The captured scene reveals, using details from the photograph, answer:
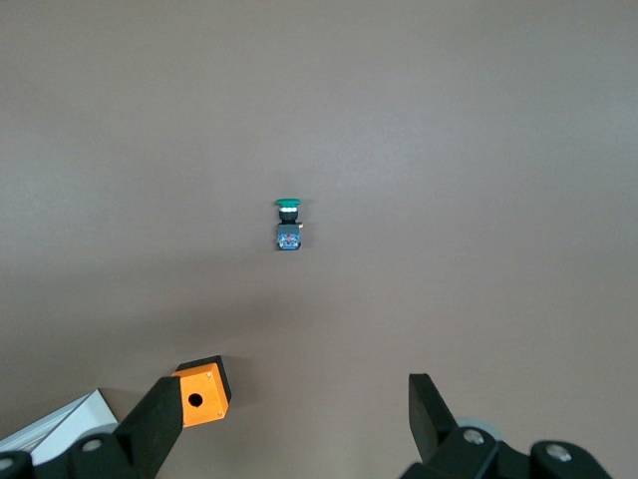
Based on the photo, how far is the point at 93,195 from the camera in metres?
0.601

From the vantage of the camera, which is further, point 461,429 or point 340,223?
point 340,223

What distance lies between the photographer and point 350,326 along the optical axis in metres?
0.643

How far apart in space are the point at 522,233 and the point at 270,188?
0.420m

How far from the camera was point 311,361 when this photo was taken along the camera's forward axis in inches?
25.49

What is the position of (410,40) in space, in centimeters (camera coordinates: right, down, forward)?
(13.7, -30.9, 59.1)

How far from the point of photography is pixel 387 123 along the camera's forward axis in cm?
60.5

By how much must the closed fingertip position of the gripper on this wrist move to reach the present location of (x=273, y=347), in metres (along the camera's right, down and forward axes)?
(-0.068, 0.118, 0.478)

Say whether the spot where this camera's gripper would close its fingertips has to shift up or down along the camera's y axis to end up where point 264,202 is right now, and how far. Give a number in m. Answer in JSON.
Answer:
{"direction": "up", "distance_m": 0.122}

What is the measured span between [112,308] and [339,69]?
0.526 meters

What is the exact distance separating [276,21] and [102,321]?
0.549m

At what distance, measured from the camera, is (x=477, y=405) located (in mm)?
669

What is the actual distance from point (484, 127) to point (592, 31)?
0.221 metres

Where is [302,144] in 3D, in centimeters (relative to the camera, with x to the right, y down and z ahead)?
(-2.9, -15.2, 60.4)

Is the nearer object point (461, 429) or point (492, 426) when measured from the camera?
point (461, 429)

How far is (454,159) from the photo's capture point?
61.6 centimetres

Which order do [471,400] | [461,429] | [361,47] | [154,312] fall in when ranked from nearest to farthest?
[461,429] → [361,47] → [154,312] → [471,400]

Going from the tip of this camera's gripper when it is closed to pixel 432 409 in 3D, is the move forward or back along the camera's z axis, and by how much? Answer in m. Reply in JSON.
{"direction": "back", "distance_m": 0.044}

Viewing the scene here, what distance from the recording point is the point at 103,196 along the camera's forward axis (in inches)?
23.70

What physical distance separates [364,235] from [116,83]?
44.8 centimetres

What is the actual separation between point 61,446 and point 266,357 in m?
0.300

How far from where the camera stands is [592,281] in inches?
25.57

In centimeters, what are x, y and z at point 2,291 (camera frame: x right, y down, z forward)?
(-51.1, 8.1, 61.2)

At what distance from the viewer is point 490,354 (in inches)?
25.92

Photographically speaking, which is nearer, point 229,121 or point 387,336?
point 229,121

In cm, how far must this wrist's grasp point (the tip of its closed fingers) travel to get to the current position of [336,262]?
46.7

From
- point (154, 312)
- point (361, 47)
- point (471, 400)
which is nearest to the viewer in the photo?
point (361, 47)
